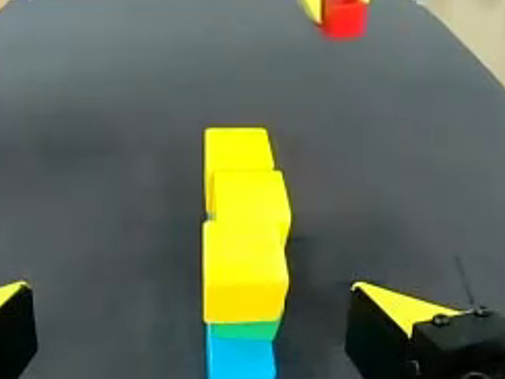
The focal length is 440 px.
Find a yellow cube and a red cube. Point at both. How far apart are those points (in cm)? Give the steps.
Yellow cube: at (246, 277), depth ~ 14.9 cm
Red cube: at (343, 9), depth ~ 31.3 cm
Gap in the image plane ~ 17.3 cm
Depth gap = 31.3 - 14.9 = 16.4 cm
Straight-line distance = sqrt(gap in the image plane**2 + depth gap**2) = sqrt(17.3**2 + 16.4**2) = 23.8 cm
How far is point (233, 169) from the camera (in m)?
0.194
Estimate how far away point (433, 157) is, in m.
0.336
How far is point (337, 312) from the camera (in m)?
0.227
